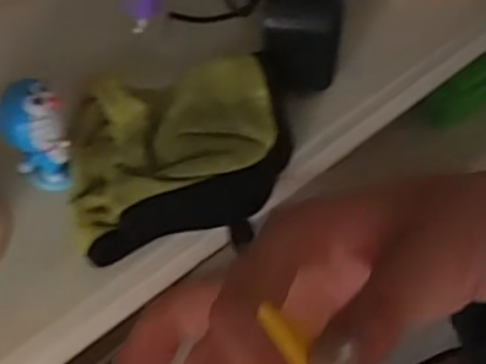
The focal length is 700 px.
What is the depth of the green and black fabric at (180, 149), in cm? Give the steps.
Edge pixels: (69, 200), (291, 132)
True size ≈ 14.1 cm
Apparent size = √((291 - 69)² + (200 - 132)²) = 232 px
Distance from the camera = focal length × true size / apparent size = 700 × 14.1 / 232 = 42.5 cm
